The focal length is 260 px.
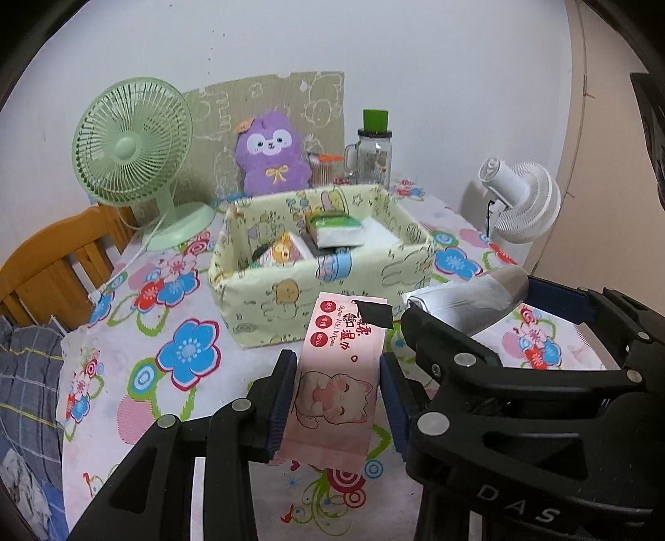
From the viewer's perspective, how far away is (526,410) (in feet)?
0.162

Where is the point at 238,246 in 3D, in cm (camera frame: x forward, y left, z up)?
(27.3, 11.0, 5.1)

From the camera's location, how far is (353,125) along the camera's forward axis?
21.03 inches

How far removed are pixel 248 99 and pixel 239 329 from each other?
0.508 meters

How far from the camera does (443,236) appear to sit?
0.401 m

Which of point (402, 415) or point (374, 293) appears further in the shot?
point (374, 293)

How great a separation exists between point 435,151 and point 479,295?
705 mm

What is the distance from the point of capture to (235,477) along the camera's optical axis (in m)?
0.047

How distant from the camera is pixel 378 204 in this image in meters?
0.314

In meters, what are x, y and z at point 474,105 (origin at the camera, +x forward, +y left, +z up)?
(0.550, -0.432, 0.577)

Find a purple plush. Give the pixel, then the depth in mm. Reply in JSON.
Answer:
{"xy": [270, 158], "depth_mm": 432}

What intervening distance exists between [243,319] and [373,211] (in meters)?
0.221

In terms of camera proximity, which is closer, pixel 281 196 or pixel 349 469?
pixel 349 469

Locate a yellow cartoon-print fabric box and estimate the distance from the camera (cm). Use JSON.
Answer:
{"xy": [290, 291], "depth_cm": 19.7}

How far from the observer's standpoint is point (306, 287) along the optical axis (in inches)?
7.81

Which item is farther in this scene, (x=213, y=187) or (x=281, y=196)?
(x=213, y=187)

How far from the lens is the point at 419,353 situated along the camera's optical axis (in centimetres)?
9.1

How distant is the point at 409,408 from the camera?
0.074 metres

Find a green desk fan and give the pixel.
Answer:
[133, 158]

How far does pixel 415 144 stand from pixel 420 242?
1.798 feet
